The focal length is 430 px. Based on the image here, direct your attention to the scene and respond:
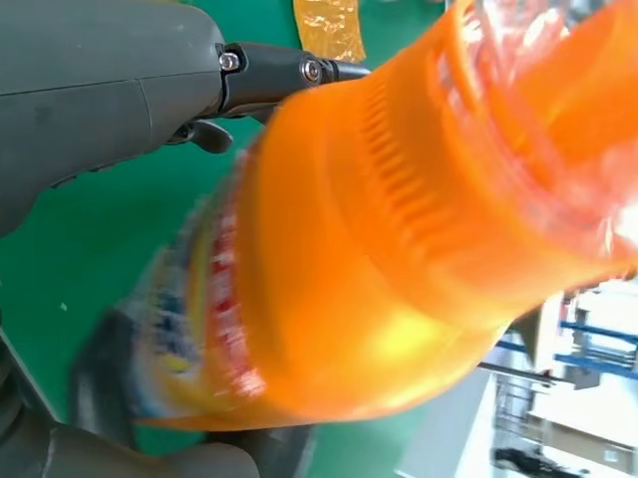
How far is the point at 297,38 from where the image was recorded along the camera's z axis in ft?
1.441

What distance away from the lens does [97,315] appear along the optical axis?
0.280 metres

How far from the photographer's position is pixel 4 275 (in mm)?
232

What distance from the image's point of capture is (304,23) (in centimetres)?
44.2

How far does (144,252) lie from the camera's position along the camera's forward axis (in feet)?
1.011

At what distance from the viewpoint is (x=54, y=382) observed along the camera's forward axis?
0.837 feet

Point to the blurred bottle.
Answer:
(376, 250)

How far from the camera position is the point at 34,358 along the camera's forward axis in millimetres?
246
